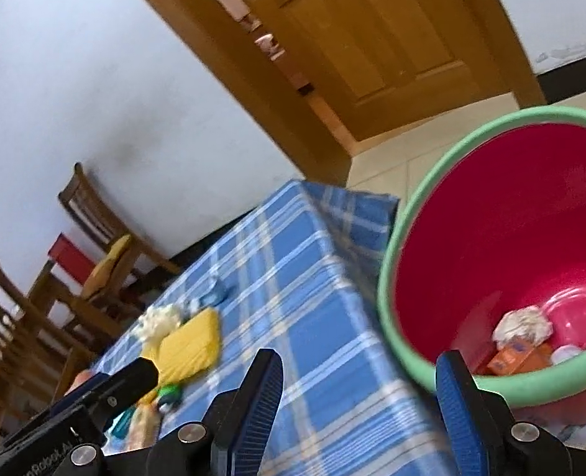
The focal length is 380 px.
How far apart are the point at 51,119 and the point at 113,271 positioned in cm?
88.1

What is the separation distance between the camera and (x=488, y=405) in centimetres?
7.9

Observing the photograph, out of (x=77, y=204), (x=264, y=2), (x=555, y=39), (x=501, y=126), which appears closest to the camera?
(x=501, y=126)

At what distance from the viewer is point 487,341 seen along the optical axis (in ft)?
1.313

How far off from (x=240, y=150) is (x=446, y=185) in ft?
4.413

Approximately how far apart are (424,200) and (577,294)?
247 millimetres

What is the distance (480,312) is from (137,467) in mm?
413

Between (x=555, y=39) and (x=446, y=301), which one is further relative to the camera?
(x=555, y=39)

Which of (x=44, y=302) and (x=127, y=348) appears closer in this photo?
(x=127, y=348)

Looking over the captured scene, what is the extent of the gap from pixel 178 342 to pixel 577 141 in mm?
427

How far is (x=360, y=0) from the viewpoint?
127.7 centimetres

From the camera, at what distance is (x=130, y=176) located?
72.63 inches

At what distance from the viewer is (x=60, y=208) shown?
6.968ft

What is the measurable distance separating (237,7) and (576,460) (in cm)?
191.3

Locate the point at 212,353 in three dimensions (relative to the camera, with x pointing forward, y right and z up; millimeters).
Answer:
(344, -78, -106)

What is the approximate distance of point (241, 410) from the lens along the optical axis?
88mm

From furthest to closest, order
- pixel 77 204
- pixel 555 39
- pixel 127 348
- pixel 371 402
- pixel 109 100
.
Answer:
pixel 77 204 → pixel 109 100 → pixel 555 39 → pixel 127 348 → pixel 371 402

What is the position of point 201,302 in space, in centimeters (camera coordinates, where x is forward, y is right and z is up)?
(44.2, -11.0, -7.5)

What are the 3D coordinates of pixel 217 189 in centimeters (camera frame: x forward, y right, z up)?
(178.8, -35.9, 22.9)

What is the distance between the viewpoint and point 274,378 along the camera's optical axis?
0.369 ft

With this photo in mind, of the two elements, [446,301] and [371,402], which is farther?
[446,301]

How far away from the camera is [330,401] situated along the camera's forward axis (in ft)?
0.749

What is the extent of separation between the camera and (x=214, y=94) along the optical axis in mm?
1419
